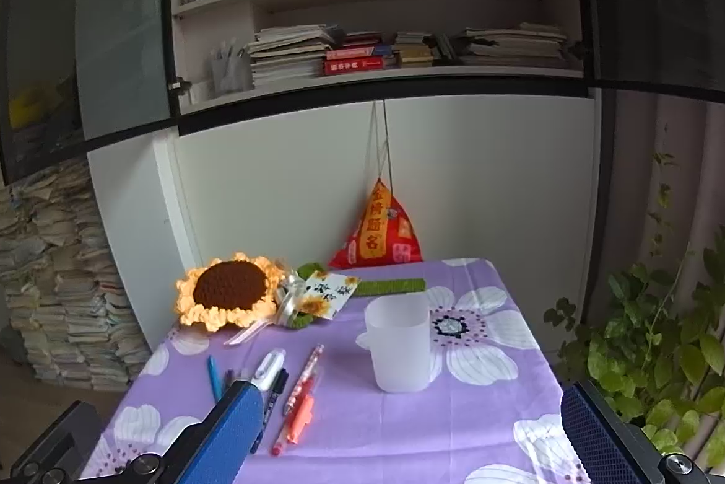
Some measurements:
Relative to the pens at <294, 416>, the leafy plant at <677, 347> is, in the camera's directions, 24.2 inches to the right, 0.9 inches up and 7.0 inches forward.
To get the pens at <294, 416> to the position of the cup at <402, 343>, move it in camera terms 4.8 inches to the right, 3.4 inches up and 0.2 inches forward.
